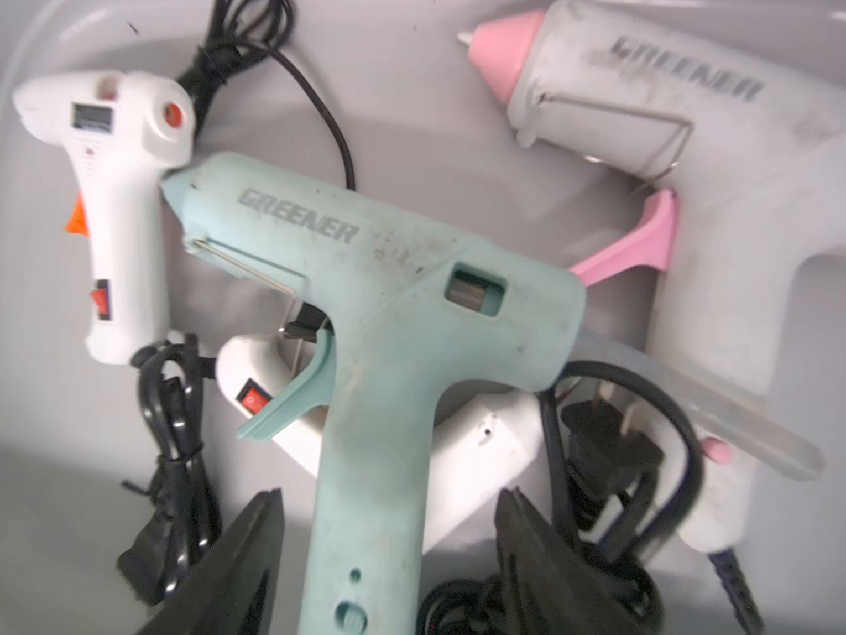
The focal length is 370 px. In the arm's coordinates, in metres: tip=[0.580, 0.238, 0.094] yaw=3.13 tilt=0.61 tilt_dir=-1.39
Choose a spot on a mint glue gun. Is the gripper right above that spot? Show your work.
Mint glue gun: at (382, 292)
Spot straight below the gripper: (397, 484)
Gap right in the image ≈ -0.005 m
Gap up in the image ≈ 0.054 m
Image right, in the arm's axes = (cos(yaw), sin(yaw)) = (cos(3.13), sin(3.13)) = (-1.000, 0.012)
Image up, in the arm's axes = (-sin(yaw), cos(yaw)) = (-0.012, -1.000)
Move = gap right * image right + gap up * image up = -0.005 * (-1.000, 0.012) + 0.054 * (-0.012, -1.000) = (0.004, -0.054) m
Goal = tip + move = (0.580, 0.238) + (0.004, -0.054) = (0.584, 0.184) m
Distance to move = sqrt(0.004^2 + (-0.054)^2) = 0.054 m
Lined up (within 0.02 m)? 0.054 >= 0.02, so no
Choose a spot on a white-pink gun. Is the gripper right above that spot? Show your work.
White-pink gun: at (669, 142)
Spot straight below the gripper: (397, 484)
Gap right in the image ≈ 0.089 m
Gap up in the image ≈ 0.101 m
Image right, in the arm's axes = (cos(yaw), sin(yaw)) = (cos(3.13), sin(3.13)) = (-1.000, 0.012)
Image up, in the arm's axes = (-sin(yaw), cos(yaw)) = (-0.012, -1.000)
Move = gap right * image right + gap up * image up = 0.089 * (-1.000, 0.012) + 0.101 * (-0.012, -1.000) = (-0.090, -0.100) m
Goal = tip + move = (0.580, 0.238) + (-0.090, -0.100) = (0.490, 0.138) m
Distance to move = sqrt((-0.090)^2 + (-0.100)^2) = 0.135 m
Lined up (within 0.02 m)? 0.135 >= 0.02, so no
